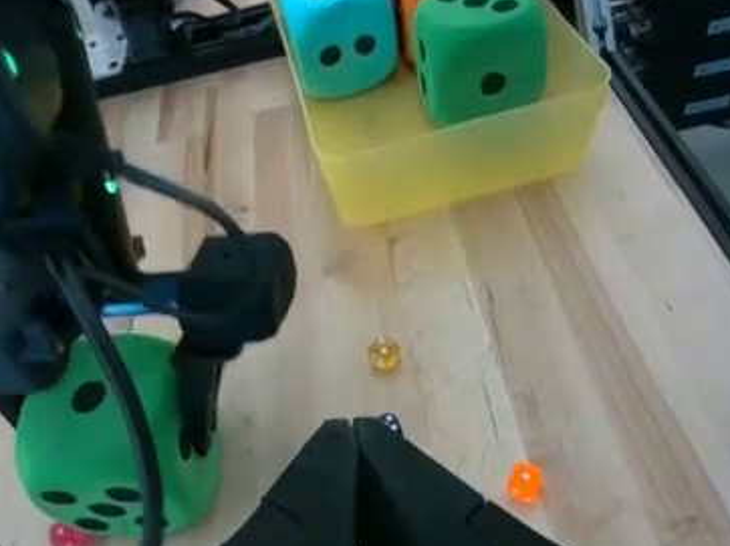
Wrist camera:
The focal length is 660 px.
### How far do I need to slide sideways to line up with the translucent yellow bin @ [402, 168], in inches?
right by 2.2

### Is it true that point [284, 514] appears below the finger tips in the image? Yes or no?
Yes.

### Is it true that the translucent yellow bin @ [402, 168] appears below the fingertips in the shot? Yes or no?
No.

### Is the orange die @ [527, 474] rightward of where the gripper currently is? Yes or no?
Yes.

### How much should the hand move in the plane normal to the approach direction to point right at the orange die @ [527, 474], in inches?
right by 3.9, then down by 4.5

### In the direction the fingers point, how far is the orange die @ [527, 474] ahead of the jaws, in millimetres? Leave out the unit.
169

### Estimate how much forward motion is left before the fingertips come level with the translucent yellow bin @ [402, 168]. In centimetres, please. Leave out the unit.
32.7

